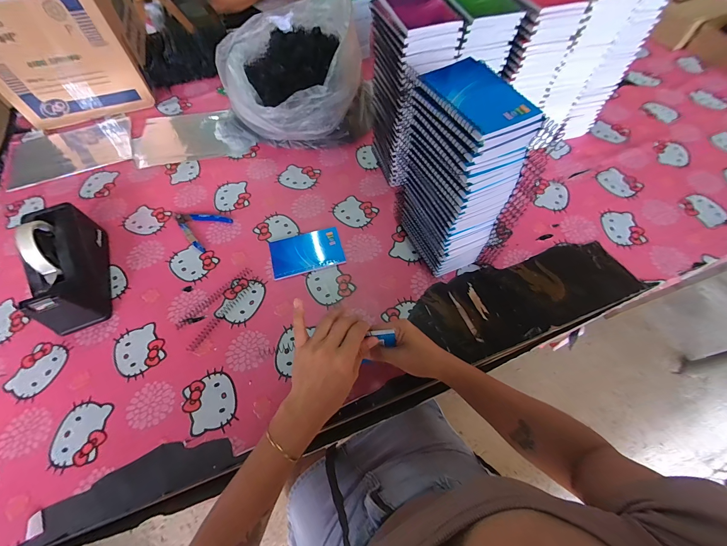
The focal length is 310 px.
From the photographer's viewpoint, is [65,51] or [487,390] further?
[65,51]

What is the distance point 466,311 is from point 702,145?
2.640 ft

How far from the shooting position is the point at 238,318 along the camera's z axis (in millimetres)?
518

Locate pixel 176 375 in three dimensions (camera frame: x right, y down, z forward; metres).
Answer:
(-0.286, 0.157, 0.474)

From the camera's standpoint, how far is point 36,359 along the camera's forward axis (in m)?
0.493

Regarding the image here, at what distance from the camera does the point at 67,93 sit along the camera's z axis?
747mm

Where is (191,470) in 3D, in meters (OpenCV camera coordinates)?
(-0.230, 0.264, 0.414)

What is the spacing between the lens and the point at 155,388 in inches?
18.38

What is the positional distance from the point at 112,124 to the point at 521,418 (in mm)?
1115

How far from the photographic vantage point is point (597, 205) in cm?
63.1

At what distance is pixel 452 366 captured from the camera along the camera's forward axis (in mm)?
418

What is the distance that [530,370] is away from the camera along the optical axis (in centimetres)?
136.2

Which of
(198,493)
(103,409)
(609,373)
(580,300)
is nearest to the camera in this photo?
(198,493)

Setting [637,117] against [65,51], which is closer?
[65,51]

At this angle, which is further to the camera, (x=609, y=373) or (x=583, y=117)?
(x=609, y=373)

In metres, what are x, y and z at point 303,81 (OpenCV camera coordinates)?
(-0.124, -0.396, 0.641)

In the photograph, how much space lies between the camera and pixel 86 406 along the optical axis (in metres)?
0.457

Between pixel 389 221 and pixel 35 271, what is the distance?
0.584 metres

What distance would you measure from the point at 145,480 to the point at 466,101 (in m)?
0.627

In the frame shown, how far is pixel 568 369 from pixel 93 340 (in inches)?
65.36

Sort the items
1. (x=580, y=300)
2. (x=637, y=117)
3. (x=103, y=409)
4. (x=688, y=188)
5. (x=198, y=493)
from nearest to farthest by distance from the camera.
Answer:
(x=198, y=493) < (x=103, y=409) < (x=580, y=300) < (x=688, y=188) < (x=637, y=117)

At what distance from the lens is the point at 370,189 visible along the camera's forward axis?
65.3cm

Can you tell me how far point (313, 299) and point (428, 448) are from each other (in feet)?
1.160
